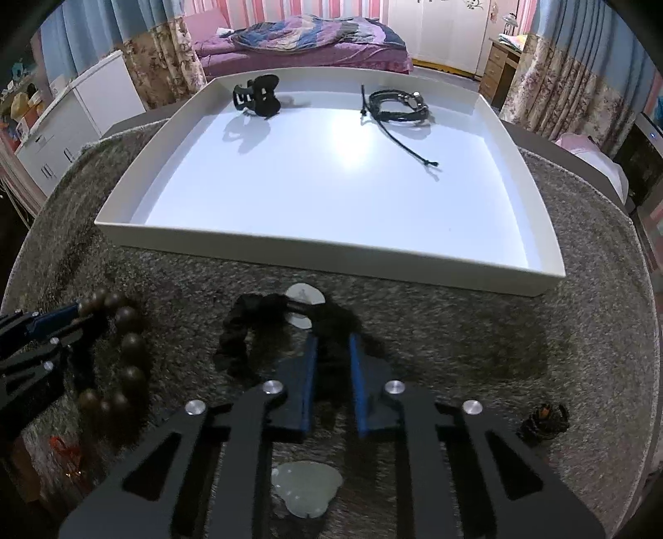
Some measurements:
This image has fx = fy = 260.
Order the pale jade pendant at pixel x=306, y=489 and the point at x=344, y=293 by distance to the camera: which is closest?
The pale jade pendant at pixel x=306, y=489.

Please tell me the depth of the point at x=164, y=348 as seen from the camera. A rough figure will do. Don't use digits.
Thirteen centimetres.

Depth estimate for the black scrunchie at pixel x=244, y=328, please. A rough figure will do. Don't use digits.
Thirteen centimetres.

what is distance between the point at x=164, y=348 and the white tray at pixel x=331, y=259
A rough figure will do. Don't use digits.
Twelve centimetres.

